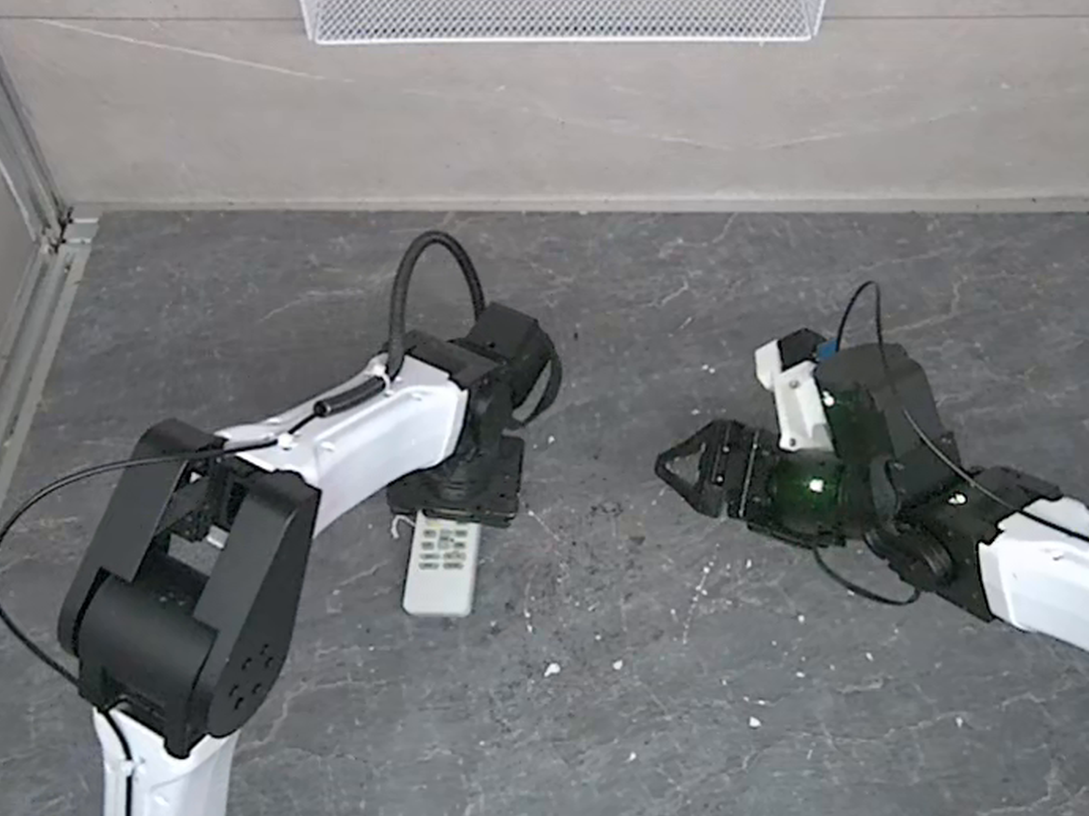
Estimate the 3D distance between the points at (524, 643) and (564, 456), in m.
0.183
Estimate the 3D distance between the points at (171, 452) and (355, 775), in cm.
42.0
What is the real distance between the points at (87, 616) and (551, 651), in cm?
45.9
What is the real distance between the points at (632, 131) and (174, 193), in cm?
50.0
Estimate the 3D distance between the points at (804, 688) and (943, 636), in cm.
12.8
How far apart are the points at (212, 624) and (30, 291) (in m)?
0.828
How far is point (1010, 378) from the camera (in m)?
1.100
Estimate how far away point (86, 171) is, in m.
1.225
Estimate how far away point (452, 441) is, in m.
0.716
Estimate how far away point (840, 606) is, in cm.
95.0
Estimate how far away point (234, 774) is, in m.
0.860
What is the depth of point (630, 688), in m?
0.899
